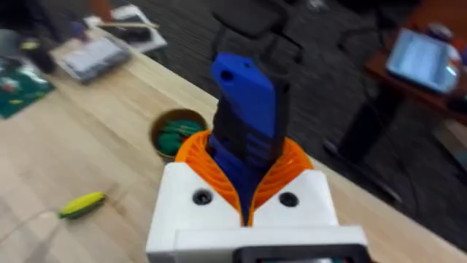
Q1. For this image, determine the depth of the bucket at pixel <162, 118>. In inches, please. Number only.
A1. 26.0

Q2. For this image, determine the depth of the yellow vegetable at pixel <82, 204>. In inches, please. Number only.
A2. 22.7

Q3. For this image, determine the depth of the blue screwdriver at pixel <244, 103>. In inches, please. Number only.
A3. 6.1

Q4. I need the width of the yellow vegetable at pixel <82, 204>. In inches, please. Number only.
A4. 1.5

Q5. Give me the direct distance from the bucket at pixel <162, 118> to the yellow vegetable at pixel <82, 204>. In inches, please. Number only.
A5. 10.1

